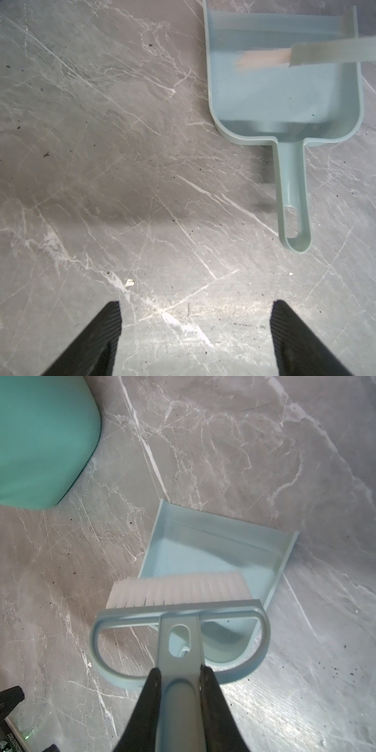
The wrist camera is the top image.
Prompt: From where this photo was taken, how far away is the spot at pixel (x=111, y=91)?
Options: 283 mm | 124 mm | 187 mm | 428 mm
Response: 187 mm

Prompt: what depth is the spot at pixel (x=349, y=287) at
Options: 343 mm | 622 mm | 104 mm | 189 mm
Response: 189 mm

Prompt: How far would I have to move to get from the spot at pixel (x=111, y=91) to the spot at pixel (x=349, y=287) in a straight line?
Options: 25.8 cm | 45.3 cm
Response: 25.8 cm

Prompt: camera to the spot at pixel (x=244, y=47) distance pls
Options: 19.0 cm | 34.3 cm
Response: 19.0 cm

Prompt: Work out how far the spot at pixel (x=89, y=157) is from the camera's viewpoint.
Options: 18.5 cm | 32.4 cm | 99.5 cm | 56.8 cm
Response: 18.5 cm

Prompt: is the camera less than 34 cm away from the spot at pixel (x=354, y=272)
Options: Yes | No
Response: Yes

